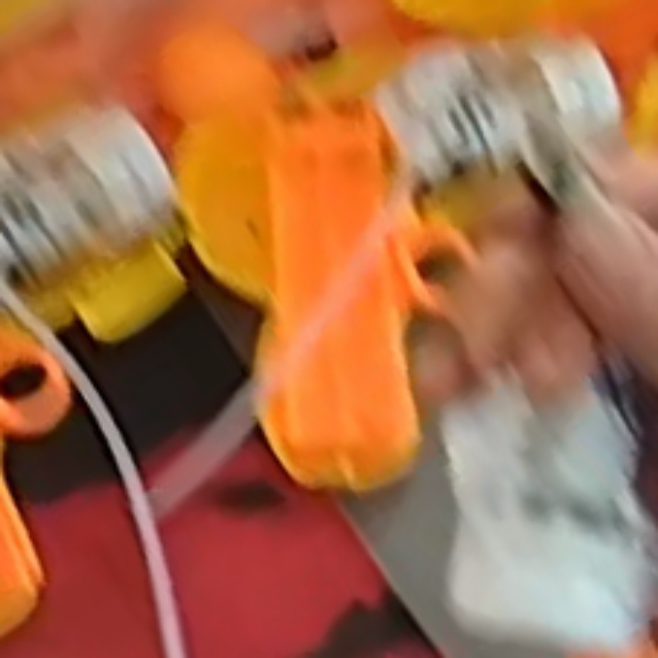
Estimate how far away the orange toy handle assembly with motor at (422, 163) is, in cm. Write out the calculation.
Edges: (151, 493), (616, 85)
Physical size ≈ 18.4 cm
Apparent size = √((616 - 151)² + (493 - 85)²) = 619 px
Focal length ≈ 1710 px
Depth = focal length × physical size / apparent size = 1710 × 18.4 / 619 = 50.8 cm
